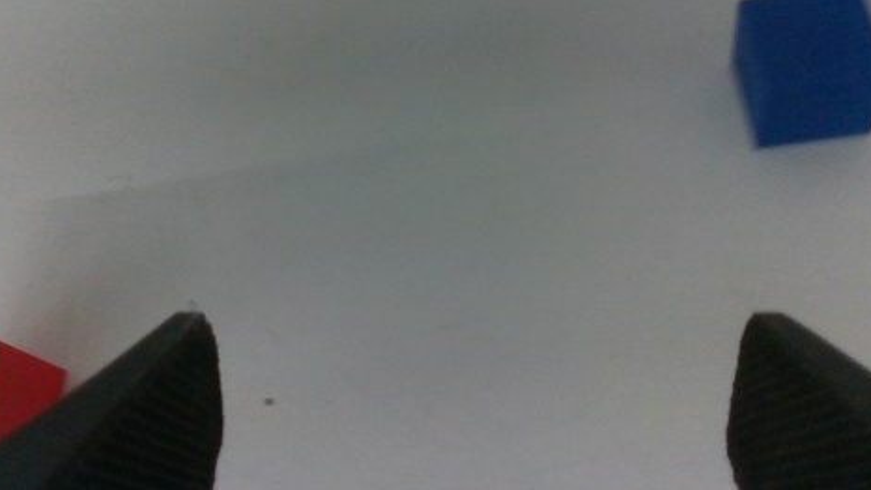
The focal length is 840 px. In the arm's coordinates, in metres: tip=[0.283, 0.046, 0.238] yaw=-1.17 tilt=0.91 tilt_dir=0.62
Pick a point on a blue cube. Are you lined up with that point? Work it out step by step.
Blue cube: at (813, 70)
Spot straight below the gripper: below the picture
Offset right in the picture: about 0.098 m
Offset up in the picture: about 0.169 m
Picture right, in the arm's axes = (cos(yaw), sin(yaw)) = (cos(-1.17), sin(-1.17)) = (0.390, -0.921)
Picture up, in the arm's axes = (-sin(yaw), cos(yaw)) = (0.921, 0.390)
Move = offset right * picture right + offset up * picture up = 0.098 * (0.390, -0.921) + 0.169 * (0.921, 0.390) = (0.194, -0.024) m
Target = tip + move = (0.283, 0.046) + (0.194, -0.024) = (0.477, 0.022) m
Length of the move = sqrt(0.194^2 + (-0.024)^2) = 0.195 m
Lined up (within 0.02 m)? 0.195 >= 0.02, so no
